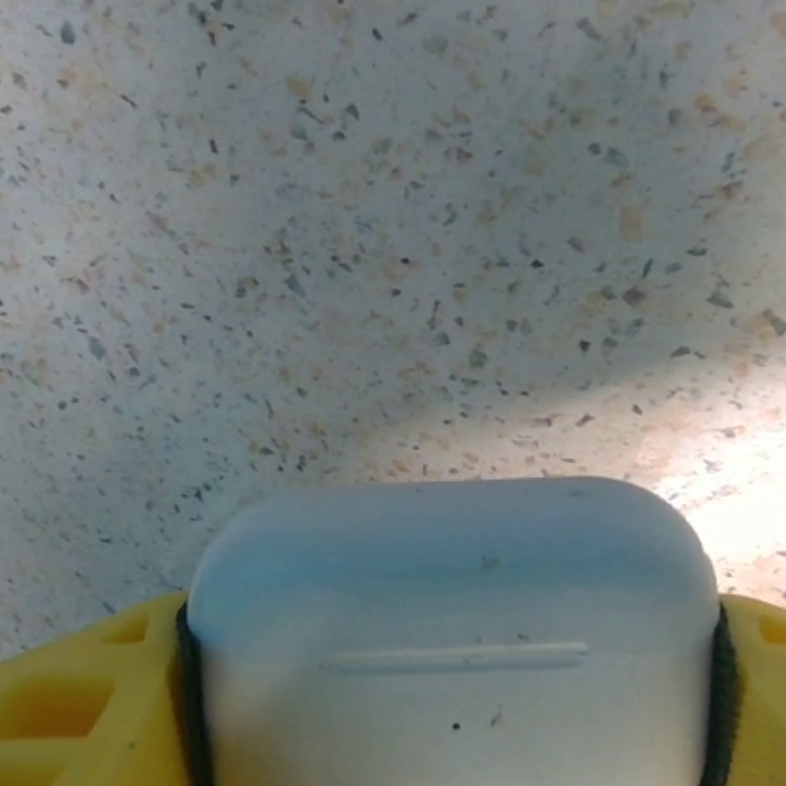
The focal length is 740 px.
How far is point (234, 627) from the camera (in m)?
0.07
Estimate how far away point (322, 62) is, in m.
0.11
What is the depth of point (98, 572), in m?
0.20
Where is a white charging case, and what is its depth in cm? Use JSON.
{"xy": [435, 647], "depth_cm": 7.3}
